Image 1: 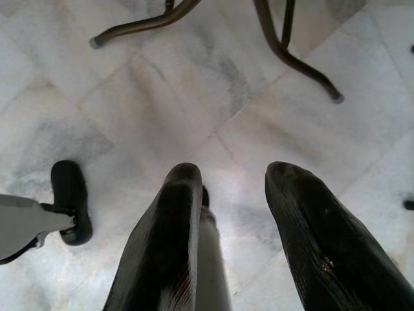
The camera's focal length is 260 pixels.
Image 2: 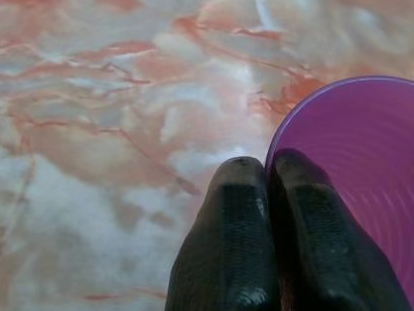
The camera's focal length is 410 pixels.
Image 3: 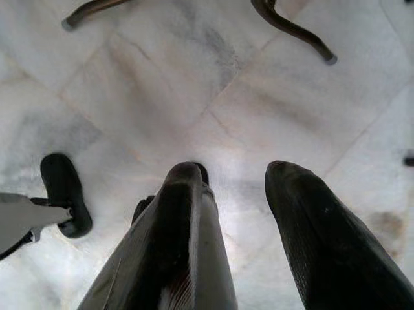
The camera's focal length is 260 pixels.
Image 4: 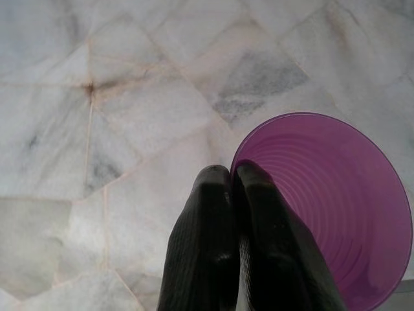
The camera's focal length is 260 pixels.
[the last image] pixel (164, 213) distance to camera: 68.0 cm
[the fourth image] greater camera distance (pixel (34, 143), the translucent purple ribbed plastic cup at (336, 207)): pixel (34, 143)
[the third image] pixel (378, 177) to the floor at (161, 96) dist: 58.6 cm
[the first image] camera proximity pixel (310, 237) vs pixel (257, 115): pixel (310, 237)
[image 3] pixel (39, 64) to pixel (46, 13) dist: 11.8 cm
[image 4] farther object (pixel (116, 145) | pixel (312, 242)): pixel (116, 145)
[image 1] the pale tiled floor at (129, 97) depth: 64.8 cm
